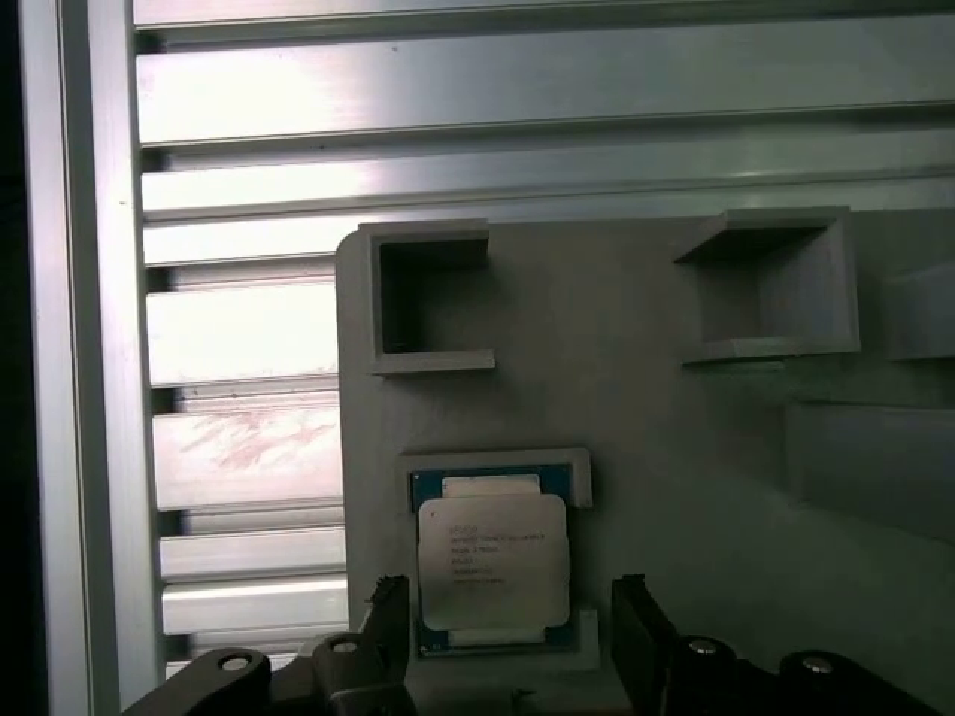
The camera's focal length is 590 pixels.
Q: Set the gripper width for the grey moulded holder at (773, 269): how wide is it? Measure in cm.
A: Approximately 4.7 cm
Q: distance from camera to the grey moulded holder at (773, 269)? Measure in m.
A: Approximately 0.177 m
